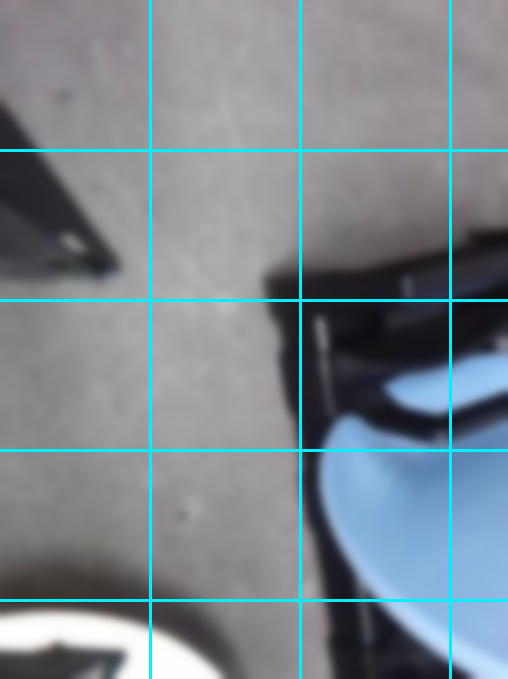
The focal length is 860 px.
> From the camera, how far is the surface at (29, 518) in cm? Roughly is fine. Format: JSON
{"value_cm": 29}
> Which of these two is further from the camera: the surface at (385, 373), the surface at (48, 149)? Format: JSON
{"value": "surface at (385, 373)"}
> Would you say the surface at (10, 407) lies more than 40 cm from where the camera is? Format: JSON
{"value": false}
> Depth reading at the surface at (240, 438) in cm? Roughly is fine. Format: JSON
{"value_cm": 33}
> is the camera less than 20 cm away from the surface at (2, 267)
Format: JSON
{"value": true}
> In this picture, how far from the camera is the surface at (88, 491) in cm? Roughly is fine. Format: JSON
{"value_cm": 30}
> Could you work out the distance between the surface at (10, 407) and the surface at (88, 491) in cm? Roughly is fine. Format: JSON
{"value_cm": 4}
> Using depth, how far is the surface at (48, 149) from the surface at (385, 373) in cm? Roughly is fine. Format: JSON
{"value_cm": 14}
